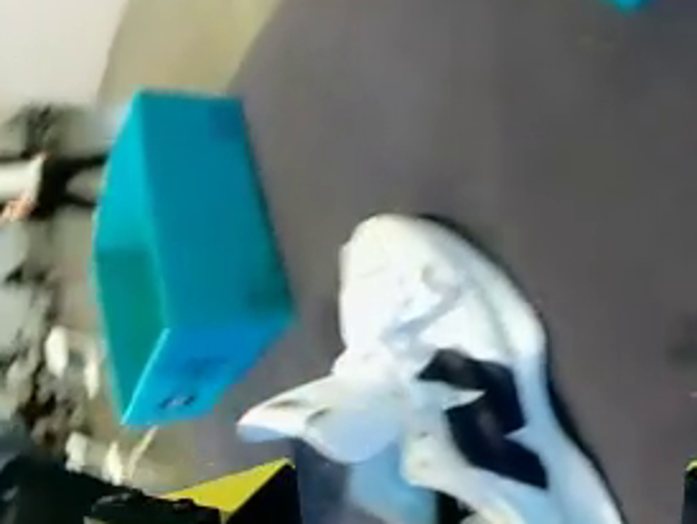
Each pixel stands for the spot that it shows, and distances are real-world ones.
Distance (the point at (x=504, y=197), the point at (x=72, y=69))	636.6 cm
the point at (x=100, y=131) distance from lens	506.0 cm
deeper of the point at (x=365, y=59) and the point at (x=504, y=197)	The point at (x=365, y=59)
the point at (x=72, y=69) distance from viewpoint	529.9 cm
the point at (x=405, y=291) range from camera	31.2 cm
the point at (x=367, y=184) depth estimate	44.5 cm
